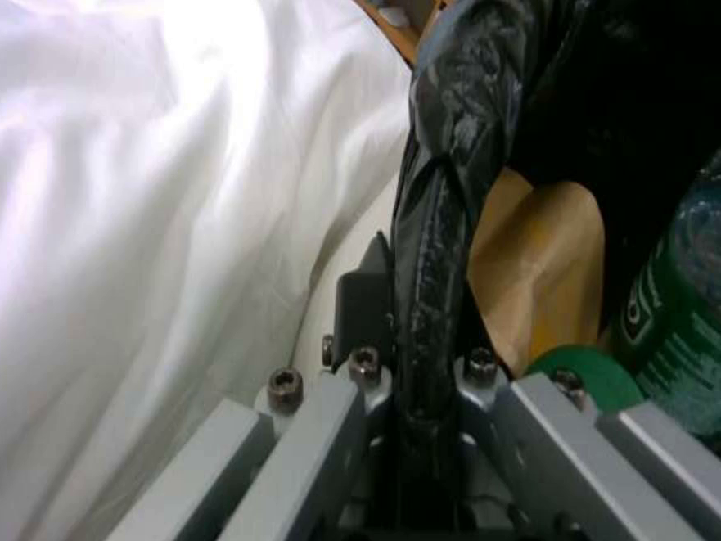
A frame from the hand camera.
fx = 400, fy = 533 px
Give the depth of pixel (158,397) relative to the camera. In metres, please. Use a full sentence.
Pixel (158,397) is at a depth of 0.163 m.
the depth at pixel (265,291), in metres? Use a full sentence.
The camera sees pixel (265,291) at a depth of 0.222 m.
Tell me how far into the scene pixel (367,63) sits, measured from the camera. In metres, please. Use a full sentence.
Pixel (367,63) is at a depth of 0.315 m.
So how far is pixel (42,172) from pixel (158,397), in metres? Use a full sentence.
Pixel (158,397) lies at a distance from pixel (42,172) of about 0.075 m.
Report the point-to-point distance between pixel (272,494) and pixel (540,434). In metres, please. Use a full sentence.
Measured point to point, pixel (272,494) and pixel (540,434) are 0.050 m apart.
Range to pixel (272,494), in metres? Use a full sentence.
The range from the camera to pixel (272,494) is 0.064 m.
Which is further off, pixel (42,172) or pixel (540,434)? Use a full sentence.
Looking at pixel (42,172) and pixel (540,434), the one further back is pixel (42,172).
